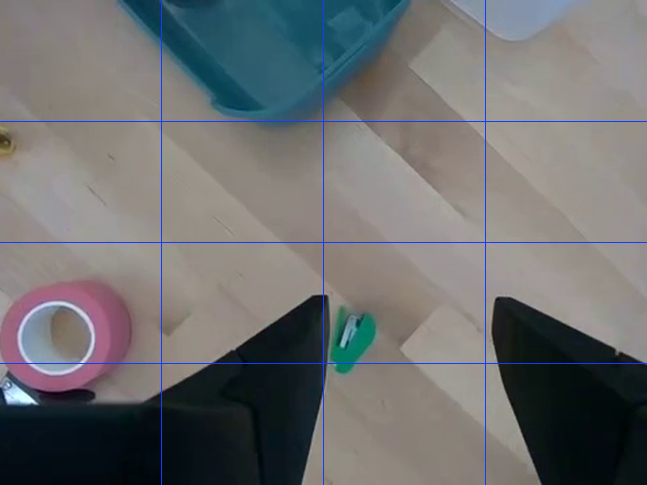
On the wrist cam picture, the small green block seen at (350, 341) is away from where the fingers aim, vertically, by 9.7 cm down.
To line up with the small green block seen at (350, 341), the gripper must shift left.
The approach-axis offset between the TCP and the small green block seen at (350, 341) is 13.6 cm.
